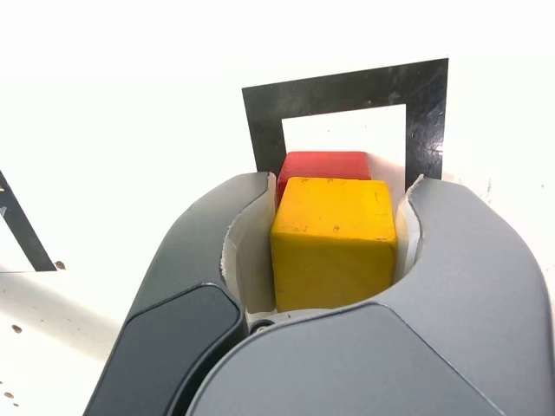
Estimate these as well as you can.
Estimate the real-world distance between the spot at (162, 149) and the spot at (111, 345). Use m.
0.193 m
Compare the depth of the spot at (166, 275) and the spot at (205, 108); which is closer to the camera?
The spot at (166, 275)
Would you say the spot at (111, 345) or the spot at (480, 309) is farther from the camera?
The spot at (111, 345)
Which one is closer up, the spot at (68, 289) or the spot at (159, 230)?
The spot at (159, 230)
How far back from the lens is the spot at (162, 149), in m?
0.194 m
